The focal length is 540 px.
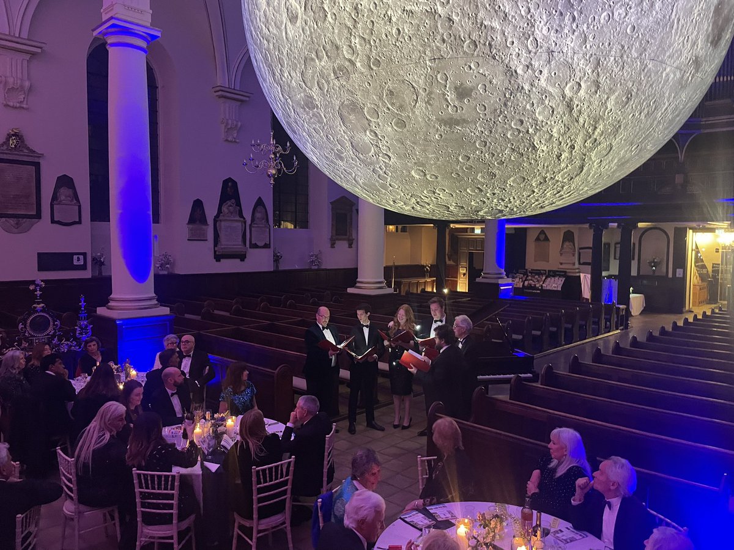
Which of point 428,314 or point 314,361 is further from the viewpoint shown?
point 428,314

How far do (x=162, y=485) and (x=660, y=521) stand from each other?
3.17 metres

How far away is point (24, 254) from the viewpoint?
11047 mm

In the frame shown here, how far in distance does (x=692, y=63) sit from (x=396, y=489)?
193 inches

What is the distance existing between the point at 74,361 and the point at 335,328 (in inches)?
143

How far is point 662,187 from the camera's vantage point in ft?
40.5

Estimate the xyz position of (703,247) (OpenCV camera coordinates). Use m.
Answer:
(12.10, -0.98, 19.36)

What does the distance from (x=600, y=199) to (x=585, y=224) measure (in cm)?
607

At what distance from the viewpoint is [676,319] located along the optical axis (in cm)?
1675

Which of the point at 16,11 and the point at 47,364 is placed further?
the point at 16,11

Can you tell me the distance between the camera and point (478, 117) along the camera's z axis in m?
0.65

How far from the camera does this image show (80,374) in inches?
243

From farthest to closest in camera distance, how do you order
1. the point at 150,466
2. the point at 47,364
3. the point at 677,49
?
the point at 47,364 > the point at 150,466 > the point at 677,49

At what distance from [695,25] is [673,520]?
13.5ft

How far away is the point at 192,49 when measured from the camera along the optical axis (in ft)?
46.2

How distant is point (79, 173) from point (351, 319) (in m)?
7.26

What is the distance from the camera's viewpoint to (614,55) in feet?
2.01

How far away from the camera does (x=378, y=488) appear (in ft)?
16.5

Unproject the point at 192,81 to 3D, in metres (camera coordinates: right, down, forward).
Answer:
(-4.59, -5.08, 14.12)

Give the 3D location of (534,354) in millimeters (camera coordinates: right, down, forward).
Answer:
(3369, 1589, 10789)

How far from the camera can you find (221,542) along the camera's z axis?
161 inches

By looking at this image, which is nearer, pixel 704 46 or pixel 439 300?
pixel 704 46

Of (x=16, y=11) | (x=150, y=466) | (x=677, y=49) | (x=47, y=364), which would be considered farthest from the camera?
(x=16, y=11)
